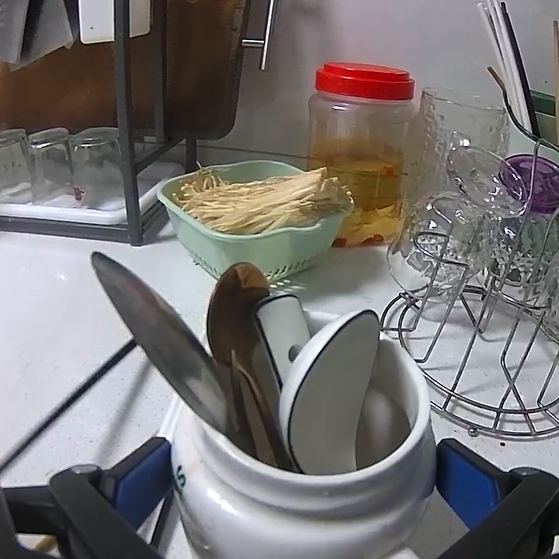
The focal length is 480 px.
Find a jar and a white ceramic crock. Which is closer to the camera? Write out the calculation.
Jar: pixel (360, 107), depth ≈ 38.2 cm
White ceramic crock: pixel (252, 519), depth ≈ 10.9 cm
Compare the depths: 10.9 < 38.2
Closer: white ceramic crock
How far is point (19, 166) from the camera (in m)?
0.47
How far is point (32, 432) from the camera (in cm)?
25.3
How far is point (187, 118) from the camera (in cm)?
42.8
